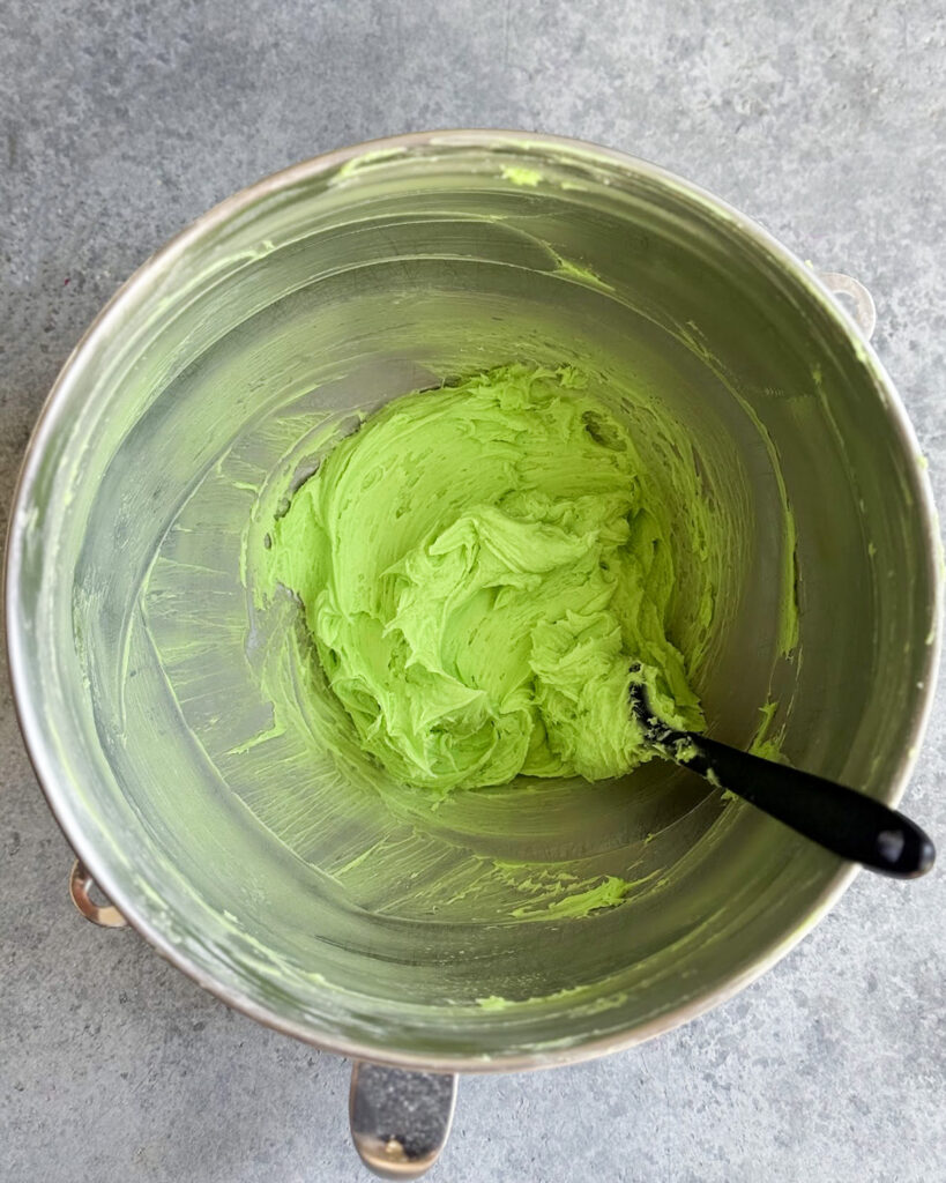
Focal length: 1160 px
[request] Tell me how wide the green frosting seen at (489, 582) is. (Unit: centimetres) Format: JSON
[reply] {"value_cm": 13.3}
